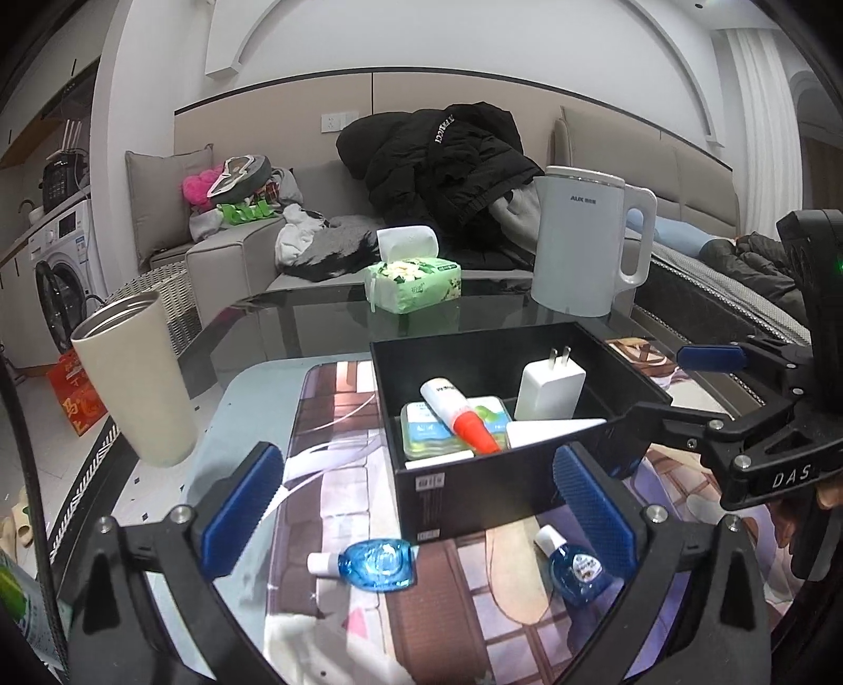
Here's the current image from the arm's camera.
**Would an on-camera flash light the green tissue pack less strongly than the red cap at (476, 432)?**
yes

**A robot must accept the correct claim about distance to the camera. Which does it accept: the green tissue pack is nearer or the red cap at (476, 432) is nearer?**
the red cap is nearer

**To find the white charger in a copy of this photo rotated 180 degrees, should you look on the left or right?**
left

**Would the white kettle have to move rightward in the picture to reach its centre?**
no

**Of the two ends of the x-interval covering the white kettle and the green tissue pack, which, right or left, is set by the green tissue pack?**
left

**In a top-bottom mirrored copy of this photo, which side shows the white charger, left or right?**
right

